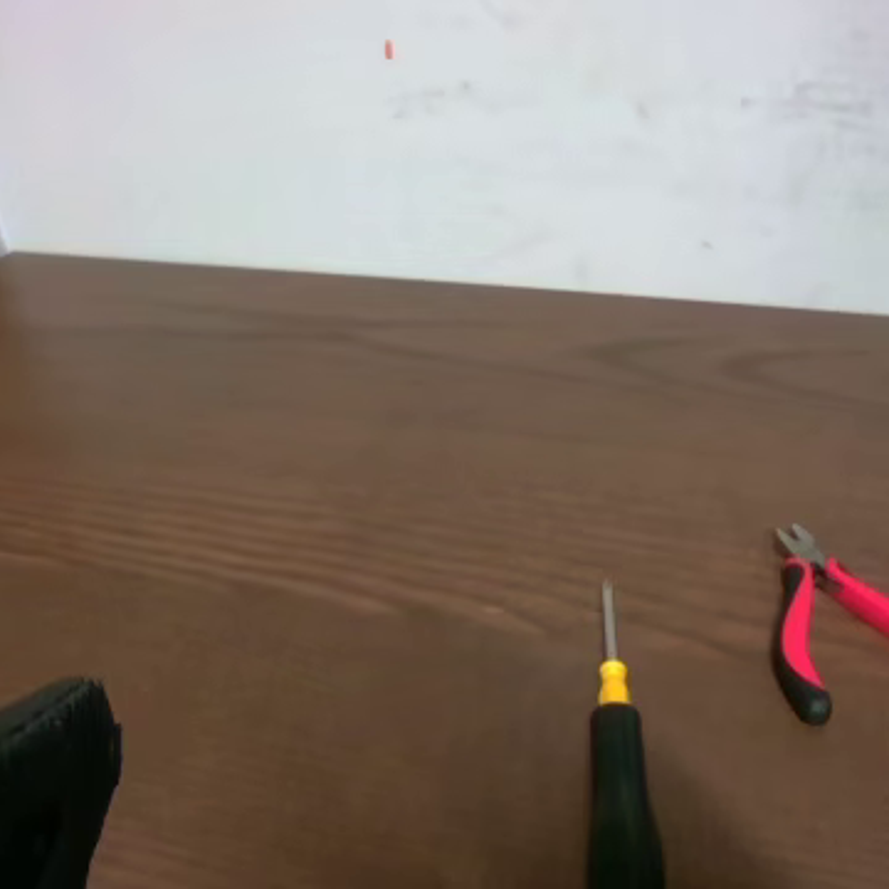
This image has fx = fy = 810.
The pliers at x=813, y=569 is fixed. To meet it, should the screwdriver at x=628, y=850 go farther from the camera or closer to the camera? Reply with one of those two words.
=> Farther
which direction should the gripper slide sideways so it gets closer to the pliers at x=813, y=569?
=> Right
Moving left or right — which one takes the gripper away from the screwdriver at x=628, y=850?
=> Left
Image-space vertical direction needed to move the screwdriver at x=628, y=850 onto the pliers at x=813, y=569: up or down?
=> Up
